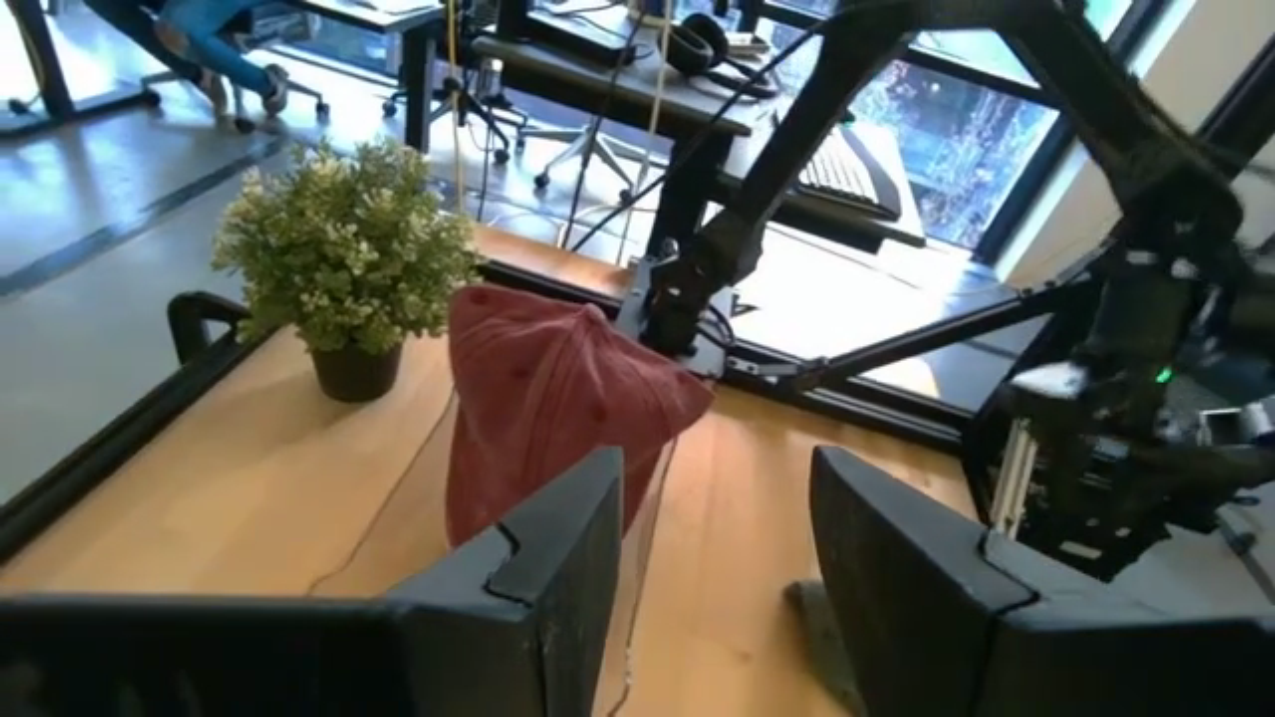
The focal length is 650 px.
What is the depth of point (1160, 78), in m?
2.520
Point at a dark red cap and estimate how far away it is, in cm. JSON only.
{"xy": [548, 407], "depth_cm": 40.1}
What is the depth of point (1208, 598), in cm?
192.0
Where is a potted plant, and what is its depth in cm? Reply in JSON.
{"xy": [349, 247], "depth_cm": 43.6}
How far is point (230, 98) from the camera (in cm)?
293.7
